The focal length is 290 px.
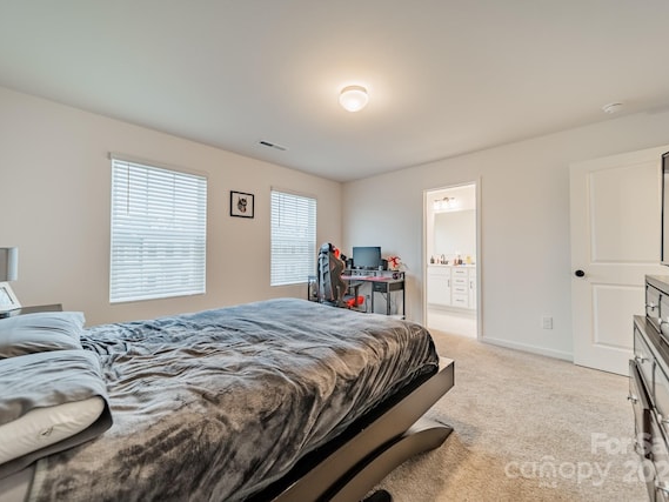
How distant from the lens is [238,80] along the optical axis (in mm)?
2212

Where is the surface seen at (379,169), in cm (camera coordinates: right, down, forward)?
(71, -129, 455)

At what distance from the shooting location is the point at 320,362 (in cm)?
124

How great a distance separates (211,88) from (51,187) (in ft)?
5.51

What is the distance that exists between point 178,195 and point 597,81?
13.3ft

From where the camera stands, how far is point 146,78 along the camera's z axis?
2.18 meters

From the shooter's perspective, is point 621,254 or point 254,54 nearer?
point 254,54

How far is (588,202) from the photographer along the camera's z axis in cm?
280

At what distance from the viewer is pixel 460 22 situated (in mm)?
1646

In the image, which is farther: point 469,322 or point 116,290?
point 469,322

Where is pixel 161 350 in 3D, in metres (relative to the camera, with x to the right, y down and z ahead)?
(-0.84, 0.49, 1.39)

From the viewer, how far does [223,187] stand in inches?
146

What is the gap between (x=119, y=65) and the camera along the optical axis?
80.0 inches

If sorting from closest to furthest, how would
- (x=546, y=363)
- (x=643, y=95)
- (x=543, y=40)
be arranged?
(x=543, y=40)
(x=643, y=95)
(x=546, y=363)

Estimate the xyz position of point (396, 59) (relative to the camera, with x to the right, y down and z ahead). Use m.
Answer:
(0.43, -1.31, 1.95)

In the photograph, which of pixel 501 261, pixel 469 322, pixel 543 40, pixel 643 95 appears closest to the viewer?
pixel 543 40

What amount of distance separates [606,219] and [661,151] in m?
0.65

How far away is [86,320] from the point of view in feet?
8.83

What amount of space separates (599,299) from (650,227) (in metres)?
0.75

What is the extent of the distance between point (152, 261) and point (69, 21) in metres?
2.11

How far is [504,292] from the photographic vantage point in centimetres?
349

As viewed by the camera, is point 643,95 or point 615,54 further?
point 643,95

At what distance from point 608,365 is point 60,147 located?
213 inches
